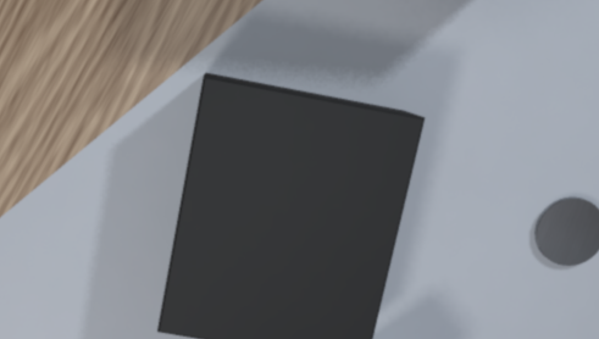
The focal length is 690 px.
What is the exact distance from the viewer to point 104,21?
22.5 centimetres

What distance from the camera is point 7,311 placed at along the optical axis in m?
0.24

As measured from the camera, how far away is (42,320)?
0.24 m

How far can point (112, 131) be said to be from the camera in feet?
0.76

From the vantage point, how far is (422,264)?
0.25m

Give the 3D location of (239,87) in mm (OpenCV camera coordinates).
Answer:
(-18, -25, 206)

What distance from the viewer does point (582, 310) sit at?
26.1cm

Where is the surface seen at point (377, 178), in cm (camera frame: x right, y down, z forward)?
(2.4, 0.3, 21.6)

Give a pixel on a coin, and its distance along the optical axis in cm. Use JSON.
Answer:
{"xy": [570, 231], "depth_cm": 25.3}

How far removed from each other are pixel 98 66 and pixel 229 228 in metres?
0.07

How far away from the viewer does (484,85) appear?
0.24 m

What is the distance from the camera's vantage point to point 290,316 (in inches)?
8.68

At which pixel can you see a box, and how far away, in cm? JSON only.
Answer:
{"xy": [288, 220], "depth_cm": 21.5}
